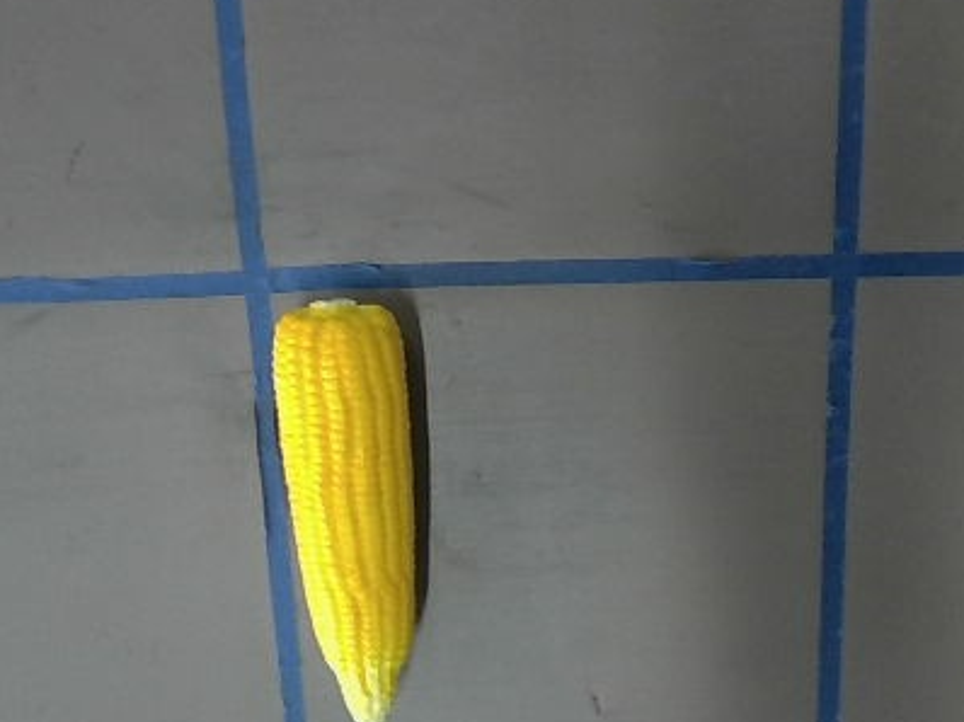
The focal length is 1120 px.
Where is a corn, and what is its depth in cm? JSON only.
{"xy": [340, 379], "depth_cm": 42.3}
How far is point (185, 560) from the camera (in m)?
0.49
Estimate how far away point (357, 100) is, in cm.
44.2
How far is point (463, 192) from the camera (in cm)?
44.8
